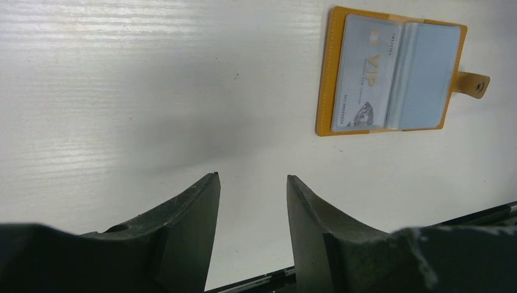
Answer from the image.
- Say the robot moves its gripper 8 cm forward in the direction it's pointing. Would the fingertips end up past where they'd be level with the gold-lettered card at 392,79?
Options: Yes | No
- No
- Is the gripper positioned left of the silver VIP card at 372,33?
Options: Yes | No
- Yes
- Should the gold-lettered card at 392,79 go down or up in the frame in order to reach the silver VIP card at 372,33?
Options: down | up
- up
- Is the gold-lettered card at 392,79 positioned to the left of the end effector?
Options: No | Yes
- No
